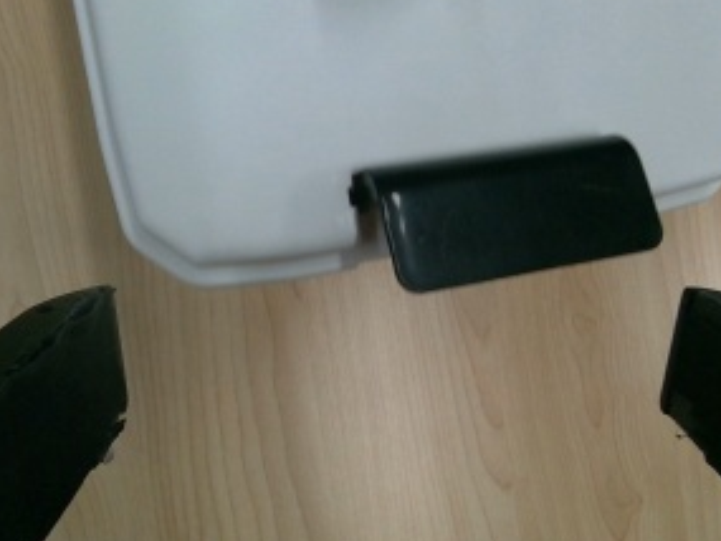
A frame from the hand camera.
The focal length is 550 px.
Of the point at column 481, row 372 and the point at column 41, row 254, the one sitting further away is the point at column 481, row 372.
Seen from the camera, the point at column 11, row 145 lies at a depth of 25 centimeters.
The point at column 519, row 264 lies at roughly 12 centimeters from the camera.
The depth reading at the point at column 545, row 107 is 14 centimeters.
